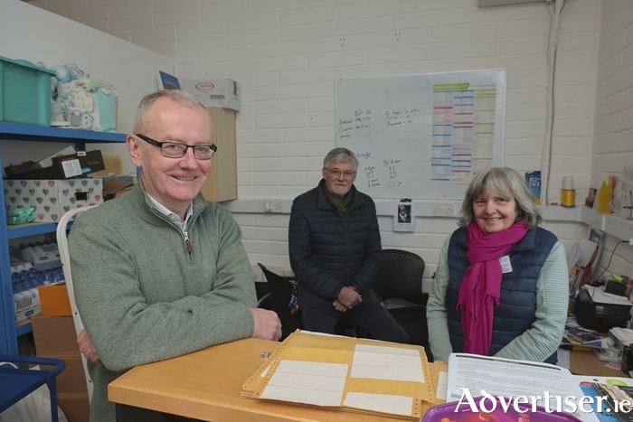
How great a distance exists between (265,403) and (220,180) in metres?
2.73

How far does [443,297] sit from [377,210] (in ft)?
4.78

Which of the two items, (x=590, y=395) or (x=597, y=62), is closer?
(x=590, y=395)

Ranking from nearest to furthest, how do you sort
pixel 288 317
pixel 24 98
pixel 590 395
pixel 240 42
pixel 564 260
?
pixel 590 395 < pixel 564 260 < pixel 24 98 < pixel 288 317 < pixel 240 42

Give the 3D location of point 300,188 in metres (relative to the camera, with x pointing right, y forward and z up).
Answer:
(-0.13, 3.50, 0.19)

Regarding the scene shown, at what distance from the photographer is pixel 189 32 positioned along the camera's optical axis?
11.9 feet

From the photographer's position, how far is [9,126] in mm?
1831

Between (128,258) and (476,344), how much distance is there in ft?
4.46

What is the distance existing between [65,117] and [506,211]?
221cm

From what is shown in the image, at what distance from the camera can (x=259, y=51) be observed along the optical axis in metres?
3.47

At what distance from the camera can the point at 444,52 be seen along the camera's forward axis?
3078mm

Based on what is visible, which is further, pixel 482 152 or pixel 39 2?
pixel 39 2

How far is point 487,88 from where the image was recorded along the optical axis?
302 centimetres

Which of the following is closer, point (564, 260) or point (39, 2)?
point (564, 260)

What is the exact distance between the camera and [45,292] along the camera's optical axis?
1.99 meters

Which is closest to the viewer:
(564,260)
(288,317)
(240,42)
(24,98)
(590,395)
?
(590,395)

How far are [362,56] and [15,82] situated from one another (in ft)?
7.54

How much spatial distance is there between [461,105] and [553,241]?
1.72 metres

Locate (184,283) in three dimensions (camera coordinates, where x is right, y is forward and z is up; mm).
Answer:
(-401, 1246, -219)

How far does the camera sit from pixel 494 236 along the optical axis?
5.51 feet

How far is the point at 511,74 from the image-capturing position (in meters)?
2.97

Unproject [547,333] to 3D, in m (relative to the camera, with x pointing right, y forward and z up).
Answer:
(0.88, 1.56, -0.47)

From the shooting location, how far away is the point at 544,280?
5.24 feet
